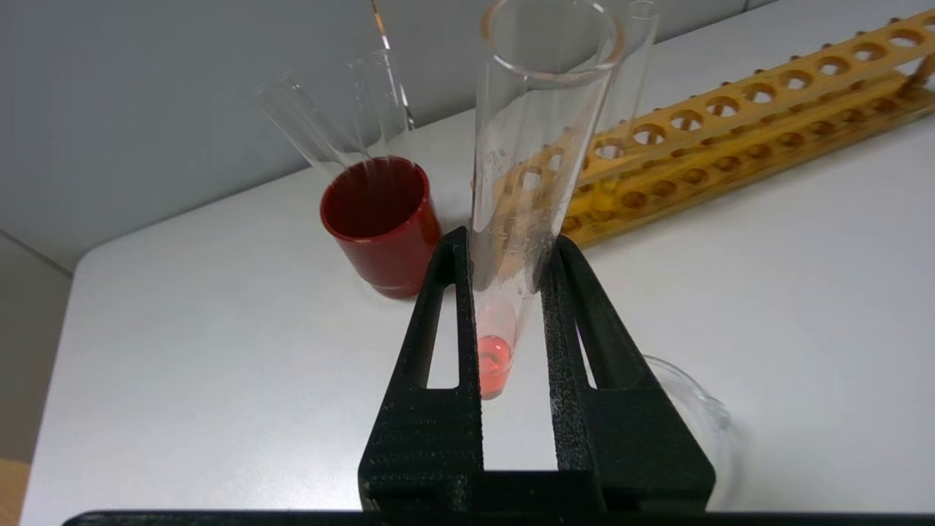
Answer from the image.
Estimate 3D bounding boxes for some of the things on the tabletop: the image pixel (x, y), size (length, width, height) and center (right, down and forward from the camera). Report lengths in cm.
1. red cup: [380, 212], [7.9, 7.9, 9.2], [-6.1, -2.1, 37.4] cm

